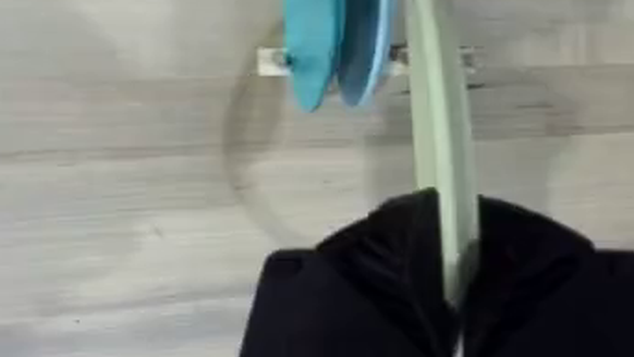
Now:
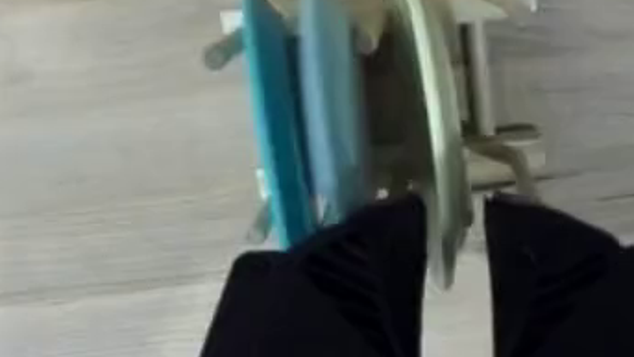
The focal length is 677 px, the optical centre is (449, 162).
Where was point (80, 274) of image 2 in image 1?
[94, 139]
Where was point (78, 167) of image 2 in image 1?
[114, 42]
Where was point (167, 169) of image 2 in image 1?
[189, 51]
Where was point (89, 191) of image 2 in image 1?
[119, 64]
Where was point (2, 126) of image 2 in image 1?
[57, 1]
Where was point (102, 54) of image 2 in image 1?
out of view
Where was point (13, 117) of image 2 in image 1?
out of view
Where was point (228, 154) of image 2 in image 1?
[241, 44]
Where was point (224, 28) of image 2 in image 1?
out of view
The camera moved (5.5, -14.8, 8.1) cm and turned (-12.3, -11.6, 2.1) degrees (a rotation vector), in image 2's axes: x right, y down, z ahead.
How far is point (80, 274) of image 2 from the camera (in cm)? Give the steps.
Match in image 1: (94, 139)
Lens distortion: small
With the camera's turn undone = (94, 139) rotated by (12.3, 11.6, -2.1) degrees = (244, 8)
Shift in y = 8 - 274 = -266 px
Pixels from centre = 8 - 162 = -154 px
Depth = (focal length × move down - pixels from centre × move ahead) / shift = (677 × (-14.8) - (-154) × 8.1) / (-266) = (-10019.6 - (-1247.4)) / (-266) = -8772.2 / (-266) = 33.0 cm
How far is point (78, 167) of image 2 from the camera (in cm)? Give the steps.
Match in image 1: (114, 42)
Lens distortion: small
With the camera's turn undone = (114, 42) rotated by (12.3, 11.6, -2.1) degrees = (251, -91)
Shift in y = -91 - 167 = -258 px
Pixels from centre = -91 - 162 = -253 px
Depth = (focal length × move down - pixels from centre × move ahead) / shift = (677 × (-14.8) - (-253) × 8.1) / (-258) = (-10019.6 - (-2049.3)) / (-258) = -7970.3 / (-258) = 30.9 cm
